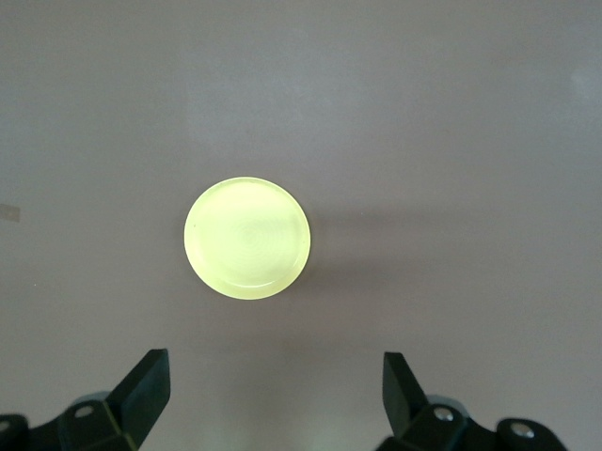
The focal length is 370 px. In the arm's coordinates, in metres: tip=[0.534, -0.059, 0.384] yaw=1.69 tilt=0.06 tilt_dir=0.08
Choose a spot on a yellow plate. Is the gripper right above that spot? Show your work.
Yellow plate: at (247, 227)
Spot straight below the gripper: (294, 221)
Offset right in the image ~ -0.070 m
Offset up in the image ~ -0.009 m
Image right, in the arm's axes = (cos(yaw), sin(yaw)) = (cos(1.69), sin(1.69)) = (-0.119, 0.993)
Image up, in the arm's axes = (-sin(yaw), cos(yaw)) = (-0.993, -0.119)
Move = offset right * image right + offset up * image up = -0.070 * (-0.119, 0.993) + (-0.009) * (-0.993, -0.119) = (0.017, -0.068) m
Goal = tip + move = (0.534, -0.059) + (0.017, -0.068) = (0.551, -0.127) m
Distance to move = sqrt(0.017**2 + (-0.068)**2) = 0.070 m
Lined up (within 0.02 m)? 0.070 >= 0.02, so no
